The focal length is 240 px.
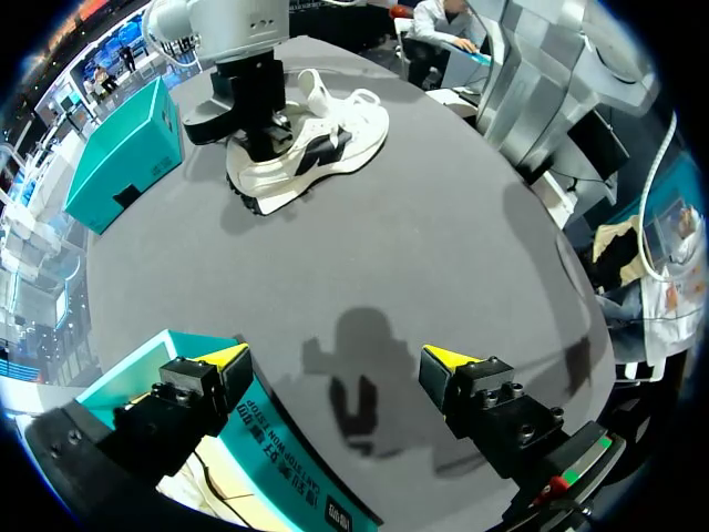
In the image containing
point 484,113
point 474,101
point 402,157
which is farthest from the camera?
point 474,101

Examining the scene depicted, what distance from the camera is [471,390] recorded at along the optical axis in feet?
0.208

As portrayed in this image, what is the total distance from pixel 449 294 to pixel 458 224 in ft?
0.378

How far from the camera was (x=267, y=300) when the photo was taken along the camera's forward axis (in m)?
0.296

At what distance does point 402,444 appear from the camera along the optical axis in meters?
0.235

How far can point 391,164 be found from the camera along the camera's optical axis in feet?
1.223

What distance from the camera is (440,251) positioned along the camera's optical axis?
32.3 centimetres

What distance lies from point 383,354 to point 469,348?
12.2cm

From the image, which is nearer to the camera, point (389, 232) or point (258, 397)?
point (258, 397)

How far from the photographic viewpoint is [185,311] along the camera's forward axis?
0.285 metres

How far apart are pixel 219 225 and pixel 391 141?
33.8 cm

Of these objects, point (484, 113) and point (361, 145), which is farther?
point (484, 113)

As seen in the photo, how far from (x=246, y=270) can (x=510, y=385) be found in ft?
1.052

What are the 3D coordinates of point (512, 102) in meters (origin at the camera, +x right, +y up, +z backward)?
(0.501, 0.495, -0.445)

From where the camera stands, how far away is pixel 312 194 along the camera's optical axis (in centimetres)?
35.0

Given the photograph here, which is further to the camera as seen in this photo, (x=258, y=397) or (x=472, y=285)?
(x=472, y=285)

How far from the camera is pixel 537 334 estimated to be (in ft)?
0.917

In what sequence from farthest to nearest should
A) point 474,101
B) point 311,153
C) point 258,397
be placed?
1. point 474,101
2. point 311,153
3. point 258,397

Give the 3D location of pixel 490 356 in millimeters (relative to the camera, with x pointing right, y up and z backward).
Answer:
(205, -130, -272)

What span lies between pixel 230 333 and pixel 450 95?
47.72 inches

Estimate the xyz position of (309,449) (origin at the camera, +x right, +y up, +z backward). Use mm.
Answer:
(-49, -238, -232)

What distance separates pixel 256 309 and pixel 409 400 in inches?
9.16

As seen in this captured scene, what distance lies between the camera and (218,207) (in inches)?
13.48
